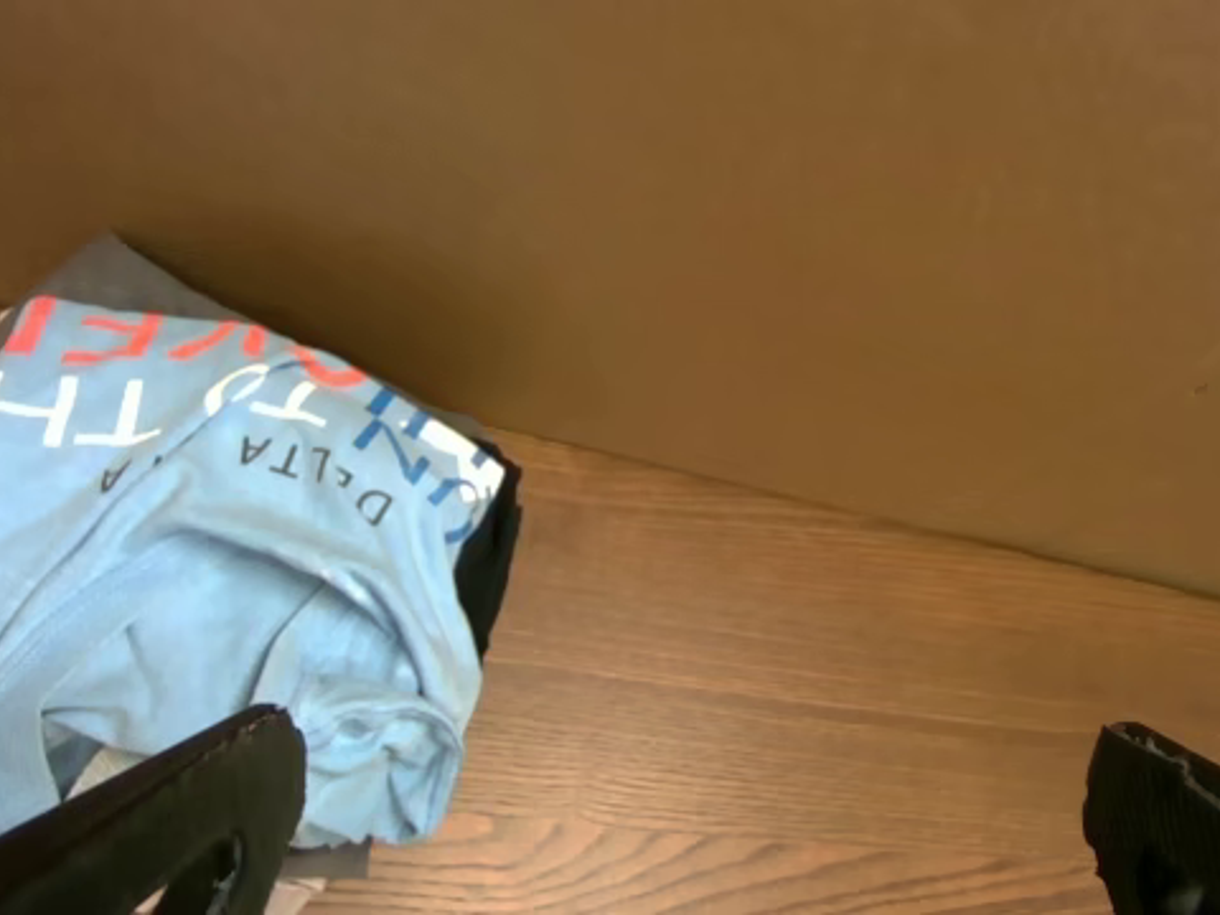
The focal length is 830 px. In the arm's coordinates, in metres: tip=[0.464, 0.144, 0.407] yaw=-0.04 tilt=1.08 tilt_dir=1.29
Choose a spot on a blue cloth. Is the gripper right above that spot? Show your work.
Blue cloth: pixel (184, 509)
Spot straight below the gripper: below the image
Gap right in the image: about -0.106 m
Gap up in the image: about 0.128 m
Image right, in the arm's axes = (cos(yaw), sin(yaw)) = (cos(-0.04), sin(-0.04)) = (0.999, -0.040)
Image up, in the arm's axes = (-sin(yaw), cos(yaw)) = (0.040, 0.999)
Move = gap right * image right + gap up * image up = -0.106 * (0.999, -0.040) + 0.128 * (0.040, 0.999) = (-0.101, 0.132) m
New position = tip + move = (0.464, 0.144) + (-0.101, 0.132) = (0.363, 0.276) m
Length of the move = sqrt((-0.101)^2 + 0.132^2) = 0.166 m
Lined up (within 0.02 m)? 0.166 >= 0.02, so no
